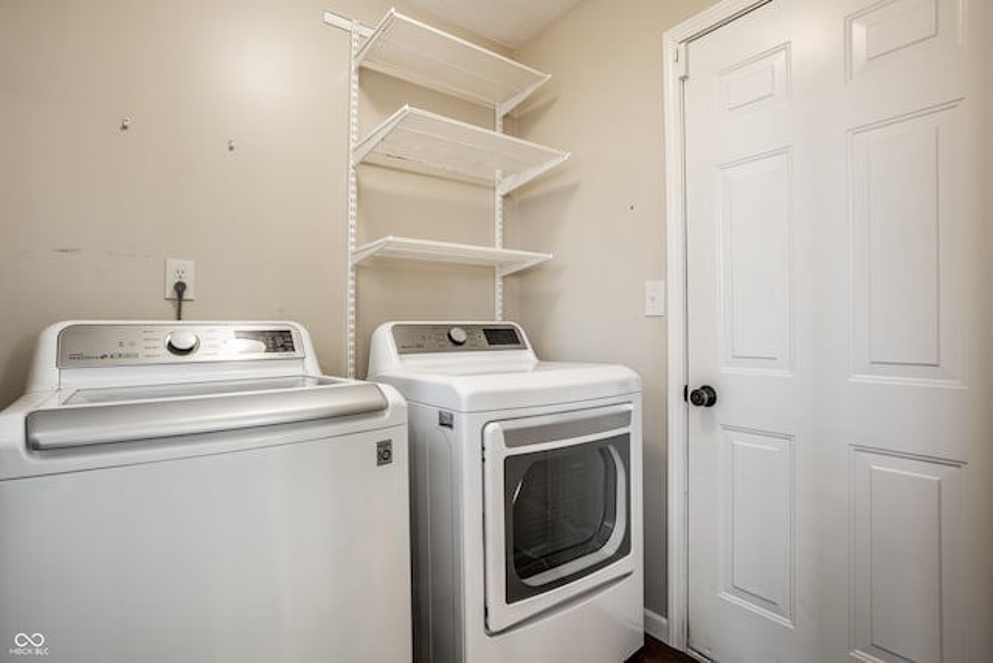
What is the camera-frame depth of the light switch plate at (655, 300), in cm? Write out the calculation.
Edges: (655, 279), (655, 317)
True size parallel to the image plane ≈ 13.2 cm
Size in pixels = 317 − 279 = 38 px
Focal length ≈ 500 px
Distance = focal length × true size / size in pixels = 500 × 13.2 / 38 = 173.7 cm
